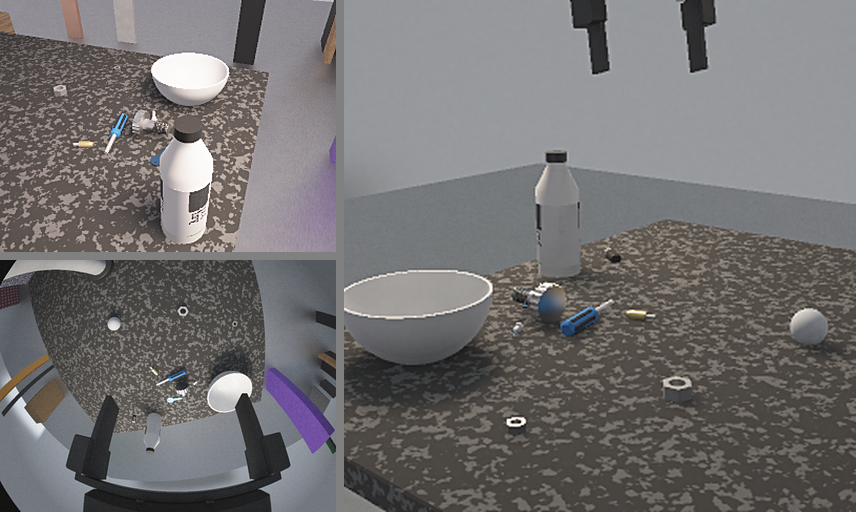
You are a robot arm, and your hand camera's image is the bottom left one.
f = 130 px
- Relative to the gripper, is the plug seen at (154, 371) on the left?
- yes
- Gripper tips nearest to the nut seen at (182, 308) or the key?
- Considering the nut seen at (182, 308) and the key, the one nearest the gripper tips turns out to be the nut.
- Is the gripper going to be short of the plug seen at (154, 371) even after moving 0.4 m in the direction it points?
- no
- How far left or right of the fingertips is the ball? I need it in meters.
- For the fingers to line up with the ball, the hand should shift 0.173 m to the left.
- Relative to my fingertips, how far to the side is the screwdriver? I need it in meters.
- Compared with the fingertips, the screwdriver sits off to the side by 0.012 m to the left.
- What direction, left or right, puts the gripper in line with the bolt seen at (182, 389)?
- The side of the gripper that the bolt seen at (182, 389) is on is the right.
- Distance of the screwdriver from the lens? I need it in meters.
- From where the picture was taken, the screwdriver is about 0.408 m away.
